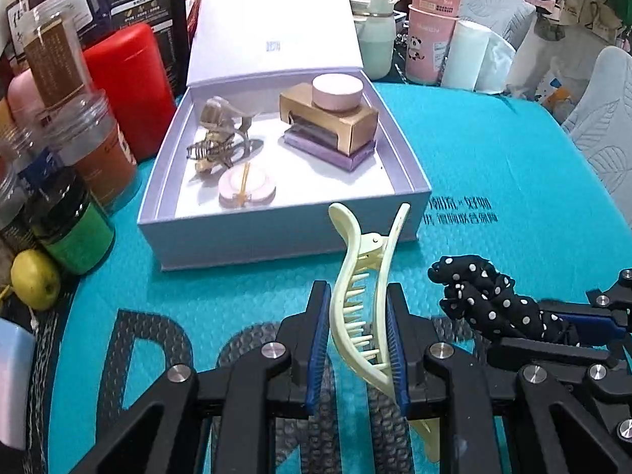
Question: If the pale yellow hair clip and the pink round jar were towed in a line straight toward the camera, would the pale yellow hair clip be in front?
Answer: Yes.

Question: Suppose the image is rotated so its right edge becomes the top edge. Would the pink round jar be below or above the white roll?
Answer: Below.

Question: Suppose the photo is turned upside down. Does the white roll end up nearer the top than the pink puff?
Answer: No.

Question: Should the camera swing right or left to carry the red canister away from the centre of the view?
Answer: Right.

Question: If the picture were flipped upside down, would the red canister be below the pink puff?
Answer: Yes.

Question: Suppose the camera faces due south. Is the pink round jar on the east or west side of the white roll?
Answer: East.

